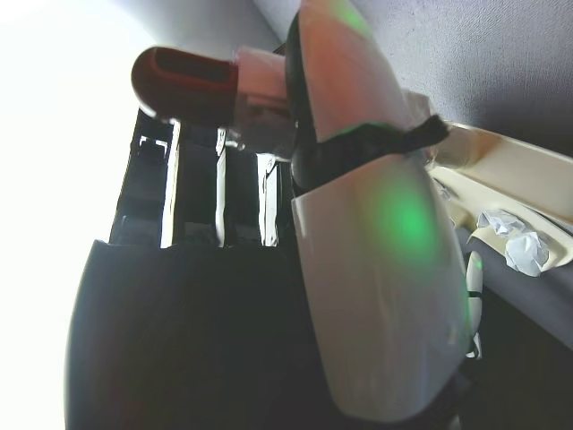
In this picture, how far from the camera is the surface at column 235, row 44?

The camera sees the surface at column 235, row 44 at a depth of 30.9 cm.

Tell me the distance from the viewpoint to the surface at column 419, row 67.

From the look of it, the surface at column 419, row 67 is 17.4 cm from the camera.

Tell me the distance from the camera to the surface at column 260, row 38.

In this image, the depth of the surface at column 260, row 38 is roughly 30.8 cm.

how far away is the surface at column 231, row 49 from the camera in this shot

The surface at column 231, row 49 lies at roughly 31.3 cm from the camera.

Find the depth of the surface at column 530, row 91.

The camera's distance to the surface at column 530, row 91 comes out to 12.7 cm.

Which is nearest the camera out of the surface at column 448, row 115 and the surface at column 196, row 31?

Of the surface at column 196, row 31 and the surface at column 448, row 115, the one nearer the lens is the surface at column 448, row 115.

Can you measure the surface at column 231, row 49 to the surface at column 196, row 31?

The surface at column 231, row 49 and the surface at column 196, row 31 sit about 4.0 cm from each other.

How much is the distance from the surface at column 530, row 91 to the surface at column 448, row 115?

Measured point to point, the surface at column 530, row 91 and the surface at column 448, row 115 are 6.3 cm apart.

